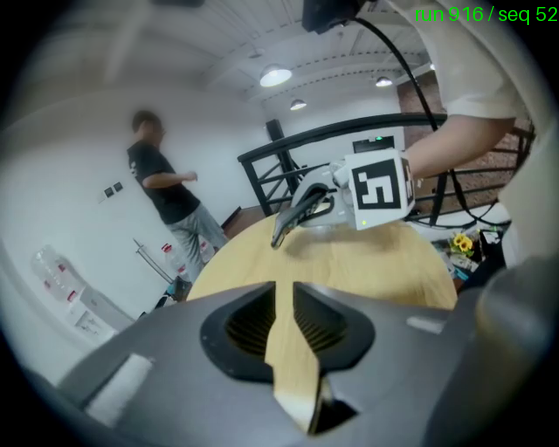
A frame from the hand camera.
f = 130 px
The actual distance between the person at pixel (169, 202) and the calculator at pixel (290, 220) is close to 925 millimetres.
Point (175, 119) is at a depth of 1295 millimetres.
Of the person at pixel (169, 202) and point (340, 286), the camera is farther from the person at pixel (169, 202).
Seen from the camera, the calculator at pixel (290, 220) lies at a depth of 220 millimetres.
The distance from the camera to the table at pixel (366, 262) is 214 millimetres.
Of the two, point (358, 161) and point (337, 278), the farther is point (337, 278).
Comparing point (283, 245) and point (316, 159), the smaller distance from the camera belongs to point (283, 245).
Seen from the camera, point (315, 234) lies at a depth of 340 millimetres.
